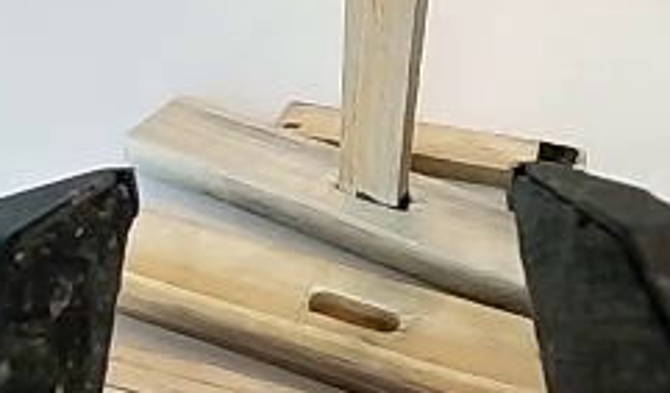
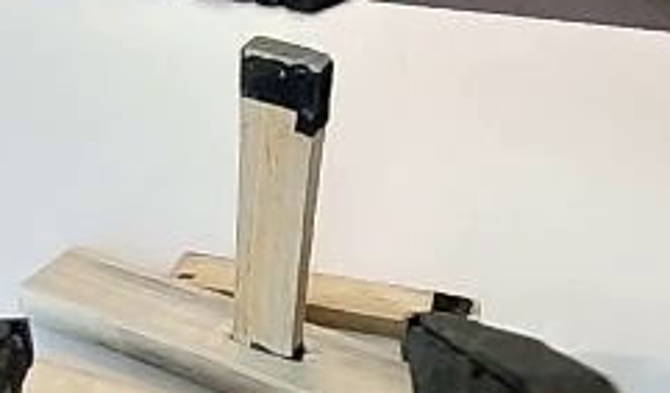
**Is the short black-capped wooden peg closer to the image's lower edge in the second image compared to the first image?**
yes

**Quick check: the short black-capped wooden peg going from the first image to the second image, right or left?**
left

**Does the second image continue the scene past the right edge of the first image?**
yes

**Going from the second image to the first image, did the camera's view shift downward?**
yes

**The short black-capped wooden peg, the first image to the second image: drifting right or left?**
left

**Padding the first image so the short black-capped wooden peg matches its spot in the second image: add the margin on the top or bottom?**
top

